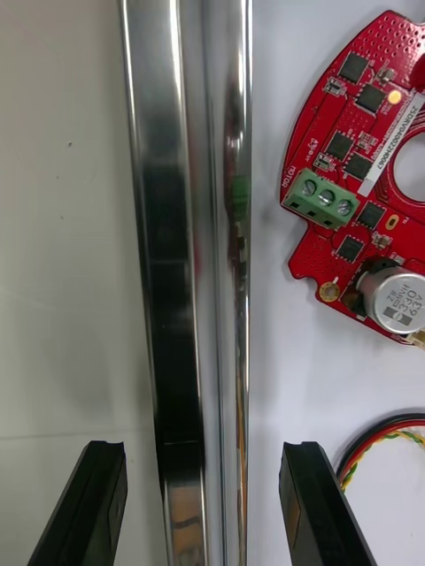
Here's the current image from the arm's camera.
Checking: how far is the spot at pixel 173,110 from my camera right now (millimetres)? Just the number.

64

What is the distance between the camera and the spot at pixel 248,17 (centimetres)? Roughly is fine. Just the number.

9

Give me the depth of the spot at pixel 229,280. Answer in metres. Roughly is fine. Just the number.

0.10

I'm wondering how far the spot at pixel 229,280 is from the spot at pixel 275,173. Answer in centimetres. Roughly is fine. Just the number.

3

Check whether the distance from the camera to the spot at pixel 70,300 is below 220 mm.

Yes.

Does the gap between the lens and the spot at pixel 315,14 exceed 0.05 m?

Yes.

